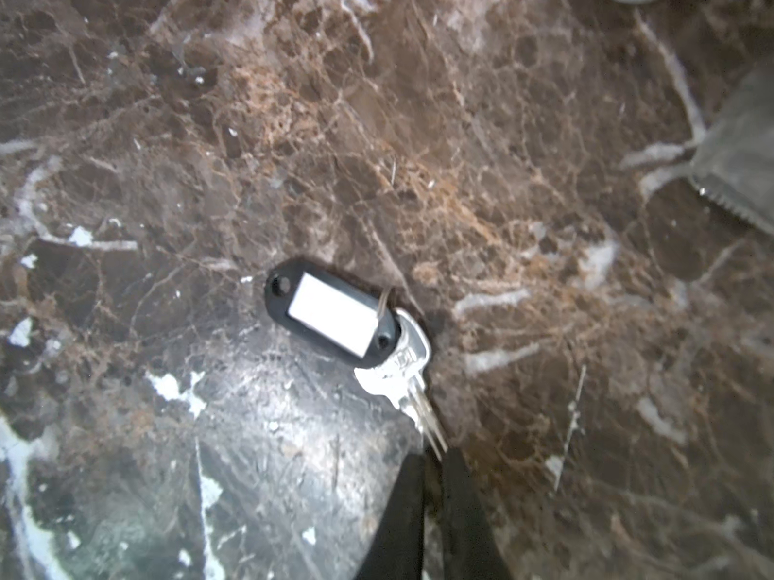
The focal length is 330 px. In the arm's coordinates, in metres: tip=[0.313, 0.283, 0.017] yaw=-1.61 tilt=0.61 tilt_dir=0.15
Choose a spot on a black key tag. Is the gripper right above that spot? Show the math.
Black key tag: pixel (332, 315)
Going straight down, the gripper lands at: (431, 463)
Offset right in the image: about -0.033 m
Offset up in the image: about 0.043 m
Image right, in the arm's axes = (cos(yaw), sin(yaw)) = (cos(-1.61), sin(-1.61)) = (-0.039, -0.999)
Image up, in the arm's axes = (-sin(yaw), cos(yaw)) = (0.999, -0.039)
Move = offset right * image right + offset up * image up = -0.033 * (-0.039, -0.999) + 0.043 * (0.999, -0.039) = (0.044, 0.031) m
New position = tip + move = (0.313, 0.283) + (0.044, 0.031) = (0.357, 0.314) m
Distance to move = sqrt(0.044^2 + 0.031^2) = 0.054 m
Lined up (within 0.02 m)? 0.054 >= 0.02, so no
